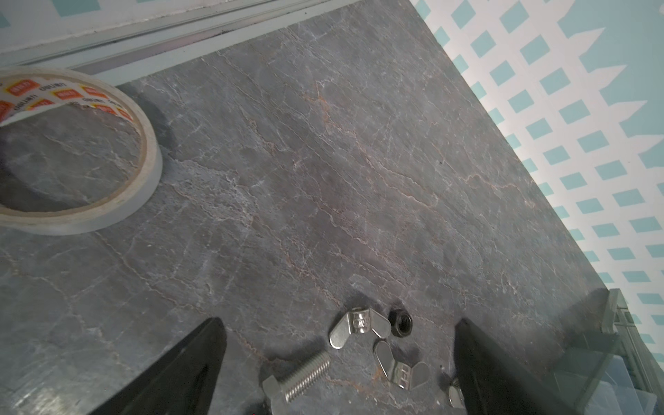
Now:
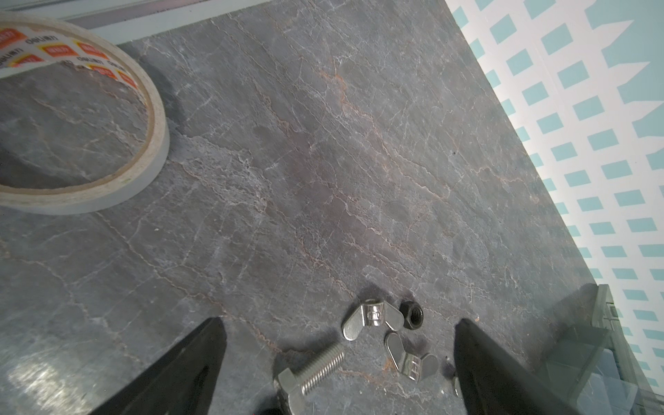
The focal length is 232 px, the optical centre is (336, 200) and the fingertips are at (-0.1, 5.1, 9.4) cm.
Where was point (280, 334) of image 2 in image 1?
[266, 343]
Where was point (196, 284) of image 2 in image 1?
[185, 295]
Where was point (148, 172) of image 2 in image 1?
[140, 193]
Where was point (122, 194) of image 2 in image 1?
[118, 215]
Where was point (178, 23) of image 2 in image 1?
[173, 63]
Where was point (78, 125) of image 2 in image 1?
[82, 156]
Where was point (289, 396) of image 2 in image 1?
[271, 403]
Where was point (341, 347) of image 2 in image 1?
[327, 354]
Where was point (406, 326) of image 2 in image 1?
[395, 334]
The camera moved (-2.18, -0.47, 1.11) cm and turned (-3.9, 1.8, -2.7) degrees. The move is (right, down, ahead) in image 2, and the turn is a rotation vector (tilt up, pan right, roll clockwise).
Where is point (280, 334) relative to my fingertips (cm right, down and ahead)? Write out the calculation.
Same point in image 1: (266, 343)
Lens distortion: small
With the camera's turn undone = (266, 343) rotated by (3.9, -1.8, 2.7) degrees = (255, 320)
Shift in x = 255 - 280 = -25 px
Pixels from centre = 255 - 336 = -81 px
Depth = (focal length * move right - pixels from centre * move ahead) / shift = (232 * (-2.18) - (-81) * 1.11) / (-25) = (-505.76 - (-89.91)) / (-25) = -415.85 / (-25) = 16.6 cm
Right of the camera ≈ -4.0 cm
Down from the camera ≈ 9.0 cm
From the fingertips = (right, down, depth) - fingertips = (-4.0, 9.0, 16.6) - (-0.1, 5.1, 9.4) = (-3.9, 3.9, 7.2) cm
If I closed now, would that point be between the fingertips? no
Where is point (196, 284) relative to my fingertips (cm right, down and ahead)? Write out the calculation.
Same point in image 1: (185, 295)
Lens distortion: small
With the camera's turn undone = (185, 295) rotated by (3.9, -1.8, 2.7) degrees = (174, 272)
Shift in x = 174 - 196 = -22 px
Pixels from centre = 174 - 336 = -162 px
Depth = (focal length * move right - pixels from centre * move ahead) / shift = (232 * (-2.18) - (-162) * 1.11) / (-22) = (-505.76 - (-179.82)) / (-22) = -325.94 / (-22) = 14.8 cm
Right of the camera ≈ -8.9 cm
Down from the camera ≈ 5.0 cm
From the fingertips = (right, down, depth) - fingertips = (-8.9, 5.0, 14.8) - (-0.1, 5.1, 9.4) = (-8.8, -0.1, 5.4) cm
If I closed now, would that point be between the fingertips? no
